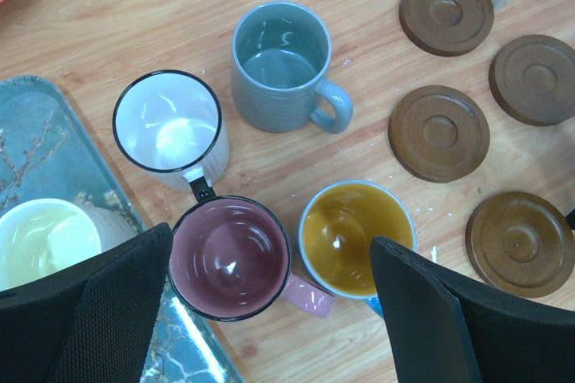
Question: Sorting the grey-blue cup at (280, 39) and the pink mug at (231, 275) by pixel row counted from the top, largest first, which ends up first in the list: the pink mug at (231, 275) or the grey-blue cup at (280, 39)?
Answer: the pink mug

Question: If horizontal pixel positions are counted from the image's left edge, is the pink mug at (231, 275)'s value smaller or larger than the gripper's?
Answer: smaller

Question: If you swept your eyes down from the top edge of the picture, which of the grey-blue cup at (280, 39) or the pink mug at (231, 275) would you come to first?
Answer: the grey-blue cup

